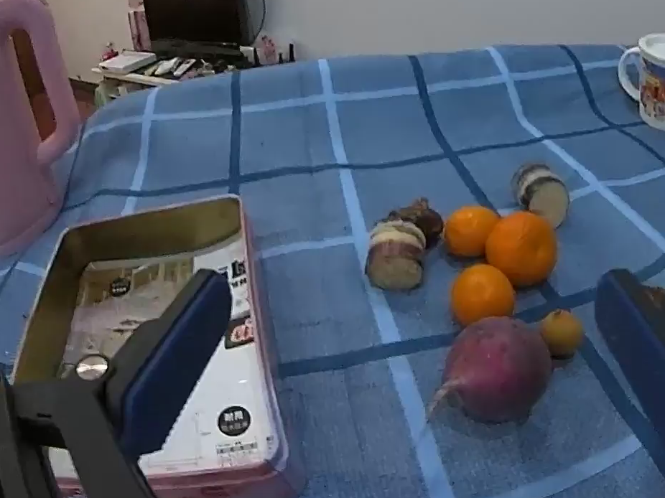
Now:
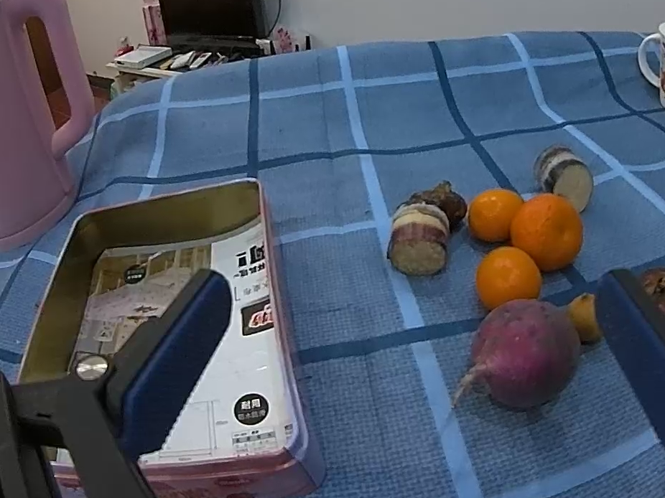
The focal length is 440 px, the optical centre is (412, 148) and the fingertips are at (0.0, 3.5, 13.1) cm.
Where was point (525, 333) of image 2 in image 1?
[497, 349]
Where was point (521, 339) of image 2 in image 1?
[493, 354]
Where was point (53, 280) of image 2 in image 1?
[41, 291]
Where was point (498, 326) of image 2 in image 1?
[470, 342]
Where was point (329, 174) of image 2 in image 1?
[310, 189]
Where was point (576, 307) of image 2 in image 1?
[549, 323]
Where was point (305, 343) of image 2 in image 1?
[286, 356]
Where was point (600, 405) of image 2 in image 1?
[573, 418]
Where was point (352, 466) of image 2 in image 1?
[332, 475]
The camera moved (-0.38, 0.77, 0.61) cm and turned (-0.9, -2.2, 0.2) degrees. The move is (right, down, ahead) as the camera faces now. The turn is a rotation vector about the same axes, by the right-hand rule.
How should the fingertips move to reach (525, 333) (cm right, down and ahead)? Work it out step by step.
Match in image 1: (497, 349)
Lens distortion: too large to triangulate
Depth ≈ 17.0 cm
Right of the camera ≈ 4.8 cm
Down from the camera ≈ 7.8 cm
From the fingertips = (right, down, depth) - fingertips = (4.8, 7.8, 17.0) - (0.0, 3.5, 13.1) = (4.8, 4.3, 3.9) cm
Between the fingers? no
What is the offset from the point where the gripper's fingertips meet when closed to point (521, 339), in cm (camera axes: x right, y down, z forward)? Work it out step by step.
Match in image 1: (493, 354)
Lens distortion: too large to triangulate
Depth ≈ 16.8 cm
Right of the camera ≈ 4.6 cm
Down from the camera ≈ 8.0 cm
From the fingertips = (right, down, depth) - fingertips = (4.6, 8.0, 16.8) - (0.0, 3.5, 13.1) = (4.6, 4.5, 3.7) cm
Between the fingers? no
